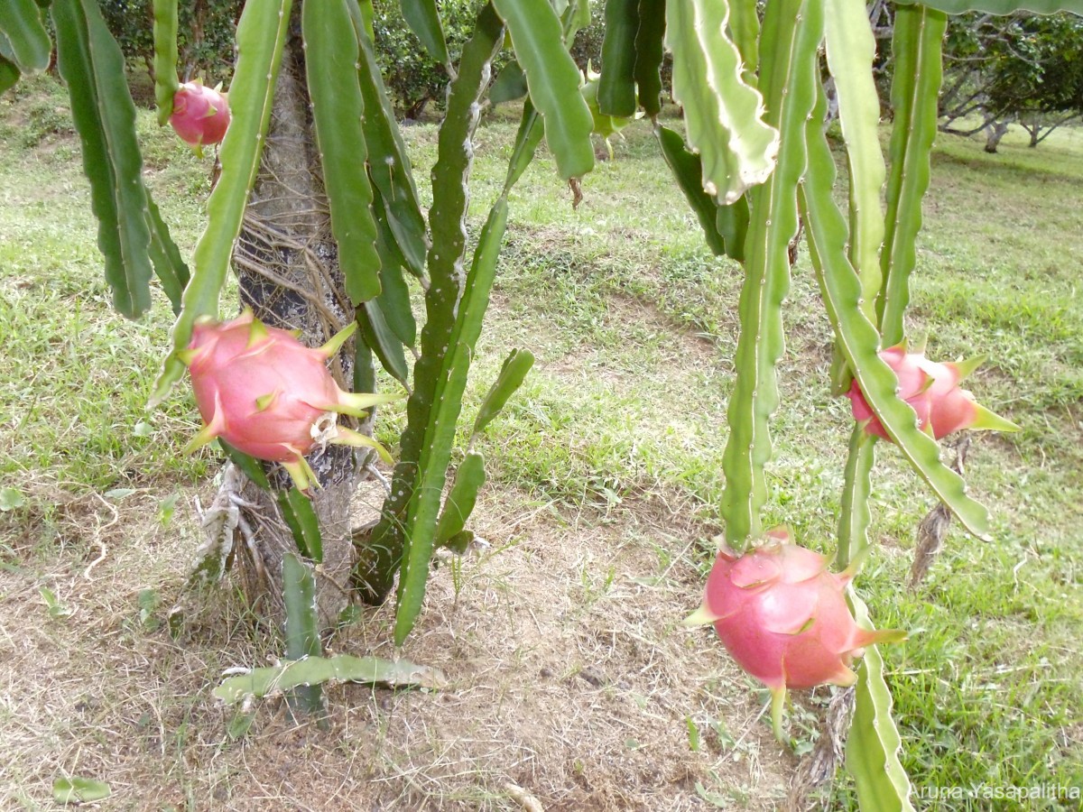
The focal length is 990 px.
Determine the physical width of the pink dragon fruit near (270, 392). Use inches.
=> 3.7
